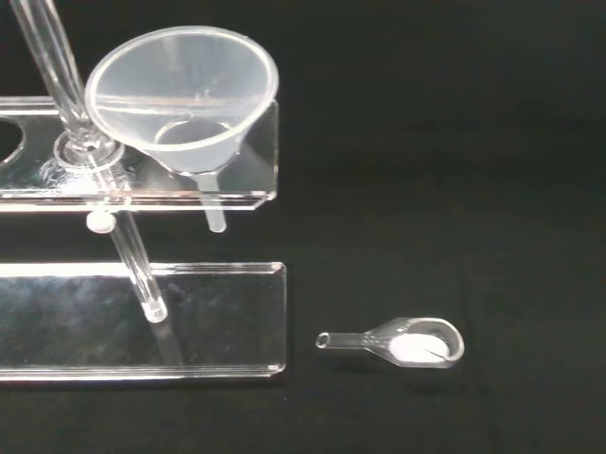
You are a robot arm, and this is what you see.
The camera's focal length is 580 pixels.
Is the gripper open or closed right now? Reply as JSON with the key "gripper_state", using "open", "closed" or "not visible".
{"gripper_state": "not visible"}
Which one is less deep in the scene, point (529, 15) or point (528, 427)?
point (528, 427)
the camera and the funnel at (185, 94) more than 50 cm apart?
no
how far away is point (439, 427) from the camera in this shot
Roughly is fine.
40 cm
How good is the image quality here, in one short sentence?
The image is slightly soft, with bright glare on the shiny surfaces.
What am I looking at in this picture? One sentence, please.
A clear rack holding a translucent funnel and a slanted glass tube stands on a dark surface, with a small glass scoop-like vessel containing something white lying to its right.
